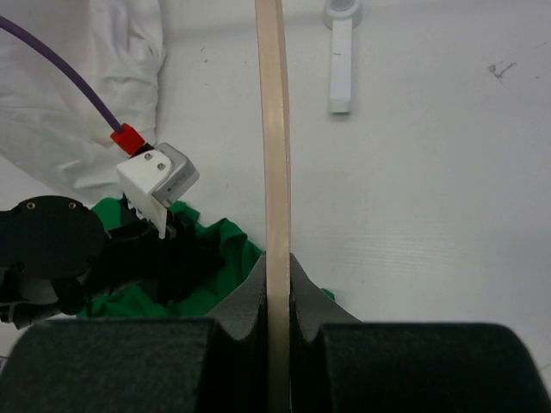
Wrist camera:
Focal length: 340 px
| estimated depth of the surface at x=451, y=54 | 0.479 m |
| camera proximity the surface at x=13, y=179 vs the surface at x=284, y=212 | The surface at x=284, y=212 |
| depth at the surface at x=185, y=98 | 0.553 m |
